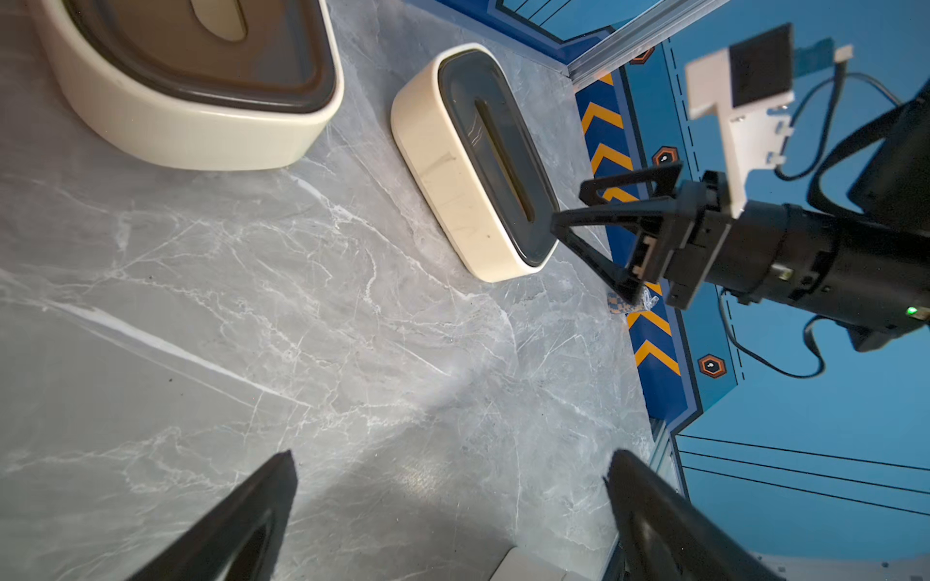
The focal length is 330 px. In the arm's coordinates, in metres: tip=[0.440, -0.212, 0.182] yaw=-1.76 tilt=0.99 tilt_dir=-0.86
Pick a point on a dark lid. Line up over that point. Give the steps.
Dark lid: pixel (234, 53)
Going straight down, the gripper lands at: (280, 417)
Offset right in the image ≈ -0.061 m
Offset up in the image ≈ 0.169 m
Image right, in the arm's axes = (cos(yaw), sin(yaw)) = (cos(-1.76), sin(-1.76)) = (-0.188, -0.982)
Image up, in the arm's axes = (-sin(yaw), cos(yaw)) = (0.982, -0.188)
Move = offset right · image right + offset up · image up = -0.061 · (-0.188, -0.982) + 0.169 · (0.982, -0.188) = (0.177, 0.028) m
Target = tip + move = (0.440, -0.212) + (0.177, 0.028) = (0.617, -0.184) m
Distance to move = √(0.177² + 0.028²) = 0.179 m
Lined up before the move (within 0.02 m)? 0.179 ≥ 0.02, so no
